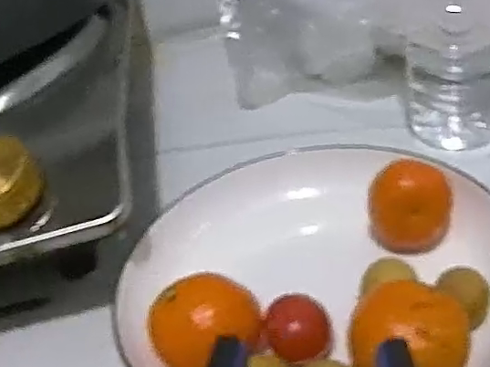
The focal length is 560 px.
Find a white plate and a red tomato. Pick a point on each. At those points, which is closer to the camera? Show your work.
White plate: at (281, 222), depth ≈ 29.0 cm
Red tomato: at (297, 325), depth ≈ 20.6 cm
Comparison: 20.6 < 29.0
Answer: red tomato
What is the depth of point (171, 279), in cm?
25.5
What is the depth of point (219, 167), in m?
0.363
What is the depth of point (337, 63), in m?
0.418
